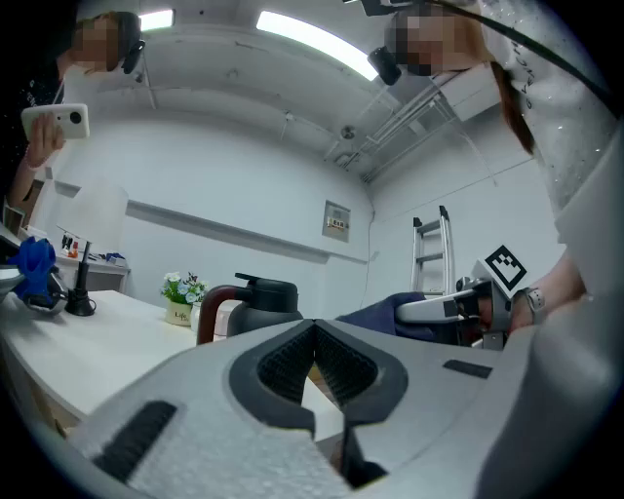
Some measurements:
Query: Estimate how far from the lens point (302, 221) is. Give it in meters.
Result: 2.011
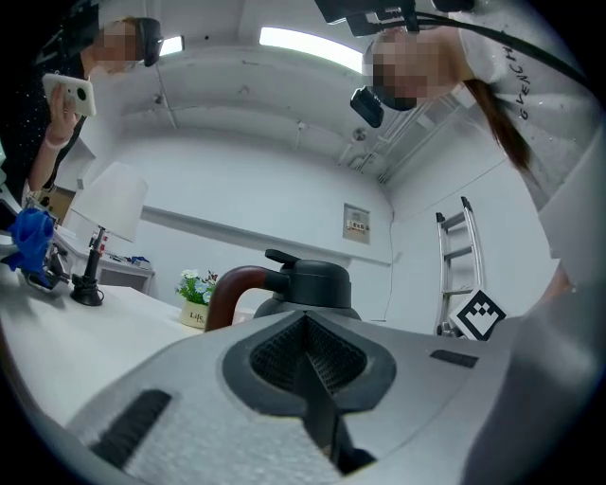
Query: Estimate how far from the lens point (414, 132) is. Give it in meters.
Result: 1.680
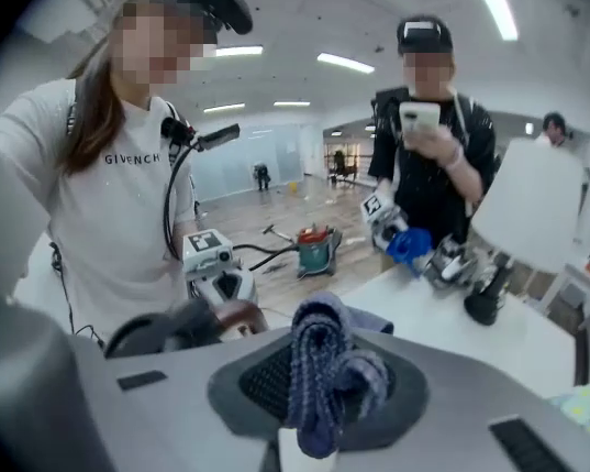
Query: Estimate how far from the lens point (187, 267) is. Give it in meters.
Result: 0.253
